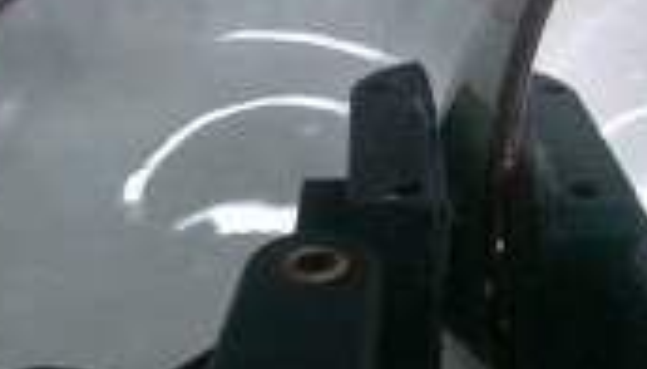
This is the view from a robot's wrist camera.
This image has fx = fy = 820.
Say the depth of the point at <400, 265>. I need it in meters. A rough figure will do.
I'd say 0.08 meters.
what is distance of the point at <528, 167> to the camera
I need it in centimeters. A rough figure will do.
8 centimeters or so.
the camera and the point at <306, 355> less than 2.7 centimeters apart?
nope
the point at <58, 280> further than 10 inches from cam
nope
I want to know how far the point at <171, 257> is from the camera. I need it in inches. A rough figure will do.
Looks like 7 inches.
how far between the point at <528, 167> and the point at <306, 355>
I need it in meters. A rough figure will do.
That's roughly 0.03 meters.
